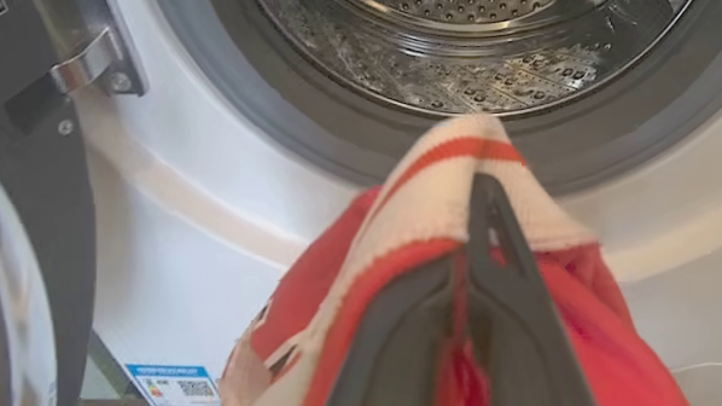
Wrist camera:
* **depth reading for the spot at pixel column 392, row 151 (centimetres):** 38.3
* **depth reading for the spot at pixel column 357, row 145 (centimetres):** 37.5
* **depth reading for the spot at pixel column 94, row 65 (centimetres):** 33.4
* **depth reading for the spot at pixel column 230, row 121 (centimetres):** 37.1
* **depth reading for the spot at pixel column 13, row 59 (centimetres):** 28.8
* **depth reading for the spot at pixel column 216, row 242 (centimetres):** 43.0
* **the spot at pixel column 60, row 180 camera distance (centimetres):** 32.6
